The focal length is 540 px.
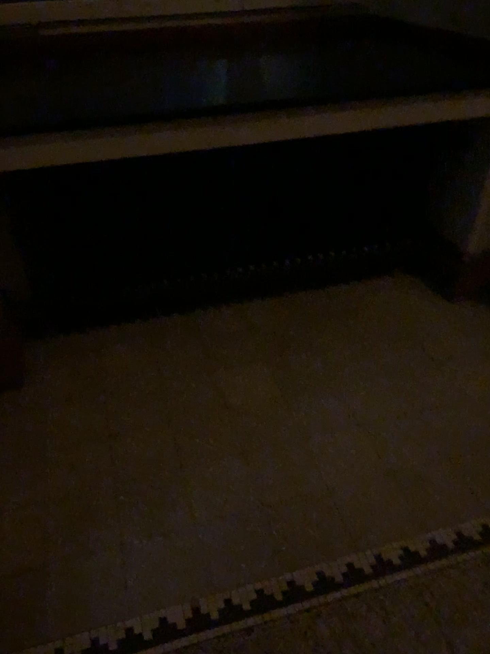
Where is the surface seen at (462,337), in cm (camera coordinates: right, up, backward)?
(88, -7, -217)

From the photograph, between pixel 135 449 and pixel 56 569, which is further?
pixel 135 449

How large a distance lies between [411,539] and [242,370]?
826 mm

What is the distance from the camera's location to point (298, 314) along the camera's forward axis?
2301 millimetres

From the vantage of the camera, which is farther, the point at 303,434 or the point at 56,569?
the point at 303,434

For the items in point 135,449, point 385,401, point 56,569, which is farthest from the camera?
point 385,401

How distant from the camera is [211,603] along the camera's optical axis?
1.33 metres

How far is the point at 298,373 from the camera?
6.56 feet

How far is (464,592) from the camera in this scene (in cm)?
135

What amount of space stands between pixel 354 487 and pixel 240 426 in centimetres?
42

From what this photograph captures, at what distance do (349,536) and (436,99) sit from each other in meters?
1.43

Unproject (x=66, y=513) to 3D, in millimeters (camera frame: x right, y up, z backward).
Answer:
(-506, -551, -1538)

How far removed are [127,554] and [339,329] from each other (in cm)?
120

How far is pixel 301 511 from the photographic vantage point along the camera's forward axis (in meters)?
1.54

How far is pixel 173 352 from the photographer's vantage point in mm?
2105

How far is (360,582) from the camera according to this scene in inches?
53.8

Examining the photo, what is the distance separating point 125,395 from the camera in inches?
75.3

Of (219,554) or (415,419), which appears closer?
(219,554)

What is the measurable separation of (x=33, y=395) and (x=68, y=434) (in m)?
0.25

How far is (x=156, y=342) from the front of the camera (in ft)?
7.09

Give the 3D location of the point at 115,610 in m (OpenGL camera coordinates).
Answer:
(-0.31, -0.71, -1.31)

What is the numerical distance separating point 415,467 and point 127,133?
1329 mm

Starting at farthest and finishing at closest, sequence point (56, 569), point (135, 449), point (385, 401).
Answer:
point (385, 401), point (135, 449), point (56, 569)
